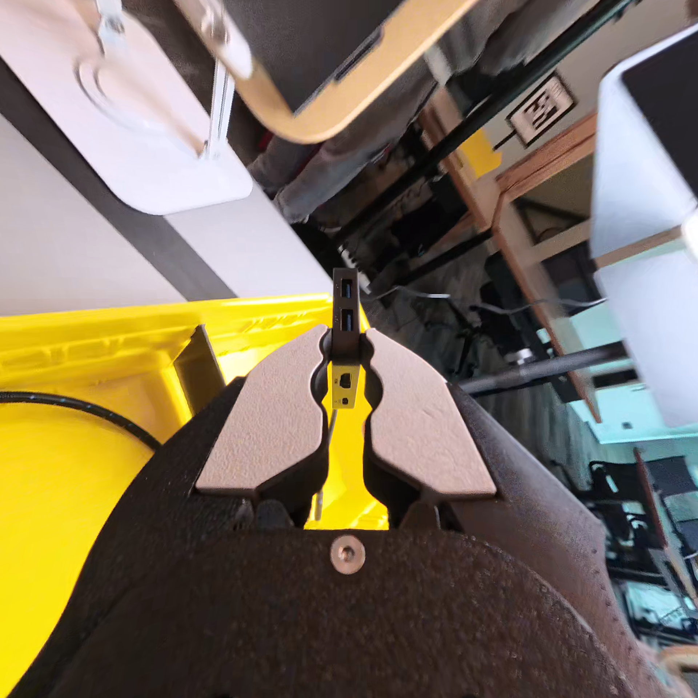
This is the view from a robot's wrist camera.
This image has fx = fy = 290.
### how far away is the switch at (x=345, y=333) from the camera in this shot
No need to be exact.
about 131 millimetres

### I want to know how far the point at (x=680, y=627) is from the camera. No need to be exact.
about 2781 millimetres

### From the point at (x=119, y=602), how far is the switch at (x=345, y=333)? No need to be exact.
about 103 millimetres

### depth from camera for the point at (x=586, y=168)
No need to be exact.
about 4711 millimetres

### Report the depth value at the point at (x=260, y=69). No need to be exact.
about 196 millimetres

